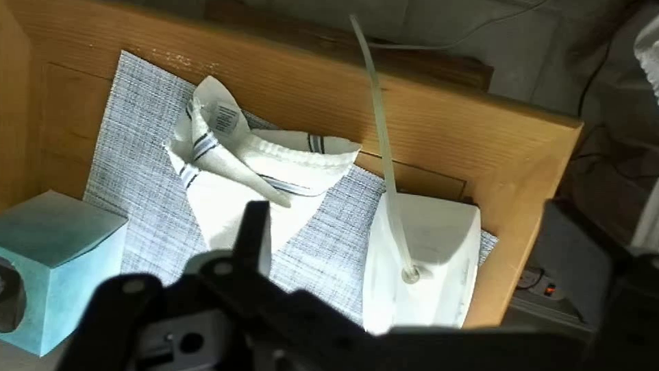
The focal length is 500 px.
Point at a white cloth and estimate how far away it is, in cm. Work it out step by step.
Pixel: (241, 164)
Endpoints: (169, 143), (315, 211)
Size in the image = √((315 − 169)² + (211 − 143)²) = 161 px
Actual size ≈ 16.3 cm
Distance = focal length × actual size / size in the image = 500 × 16.3 / 161 = 50.6 cm
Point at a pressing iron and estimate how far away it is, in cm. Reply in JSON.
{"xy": [423, 245], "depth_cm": 41.2}
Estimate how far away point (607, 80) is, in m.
0.94
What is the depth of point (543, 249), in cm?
15.7
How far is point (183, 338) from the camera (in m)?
0.11
